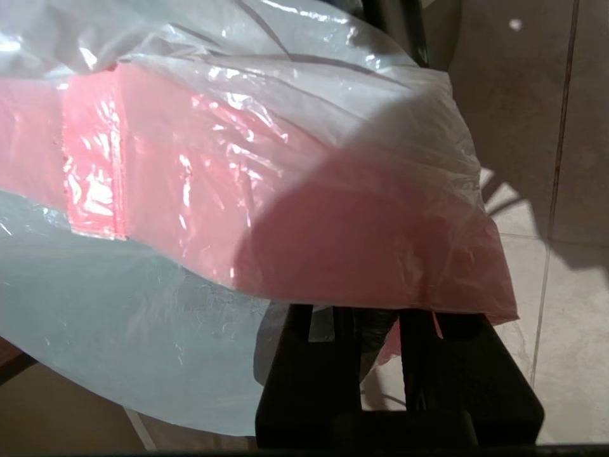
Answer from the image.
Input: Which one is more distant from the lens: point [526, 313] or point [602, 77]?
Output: point [526, 313]
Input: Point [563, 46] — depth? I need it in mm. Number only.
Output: 241
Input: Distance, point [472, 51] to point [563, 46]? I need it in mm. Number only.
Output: 56
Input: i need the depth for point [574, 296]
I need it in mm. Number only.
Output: 304
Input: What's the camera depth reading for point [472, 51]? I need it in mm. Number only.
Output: 270
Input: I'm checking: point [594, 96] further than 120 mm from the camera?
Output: yes
